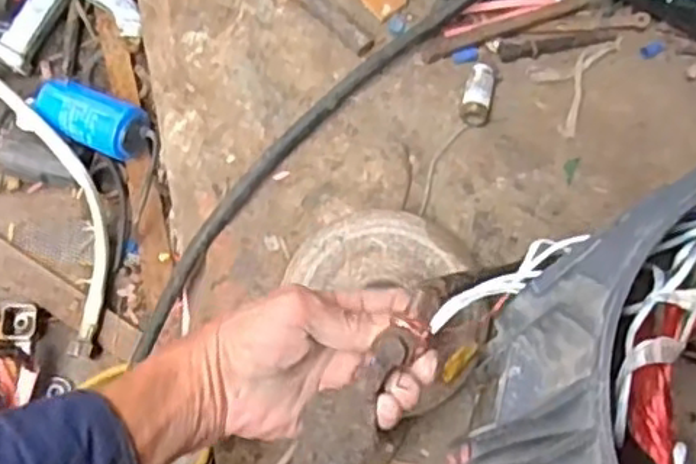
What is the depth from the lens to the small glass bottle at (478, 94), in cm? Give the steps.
Edge pixels: (484, 63), (471, 126)
Actual span across the view ≈ 5.0 cm
Span in pixels = √((484 − 471)² + (126 − 63)²) = 64 px
Focal length ≈ 800 px
Depth = focal length × actual span / span in pixels = 800 × 5.0 / 64 = 62.5 cm
